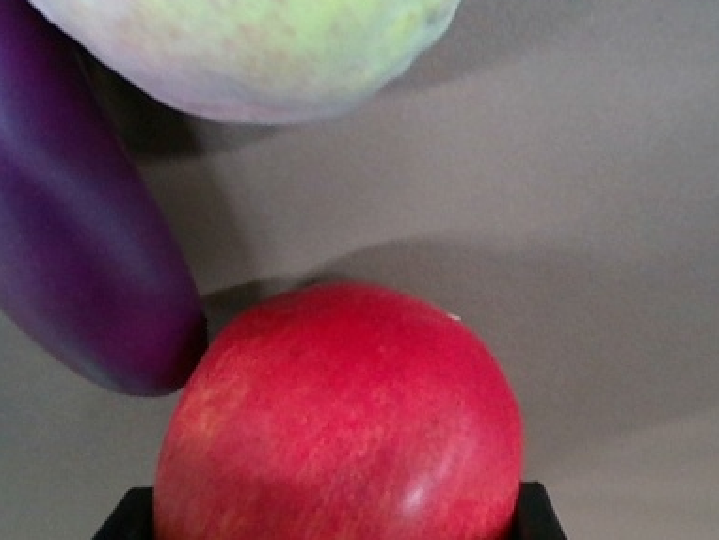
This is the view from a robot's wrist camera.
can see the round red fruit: True
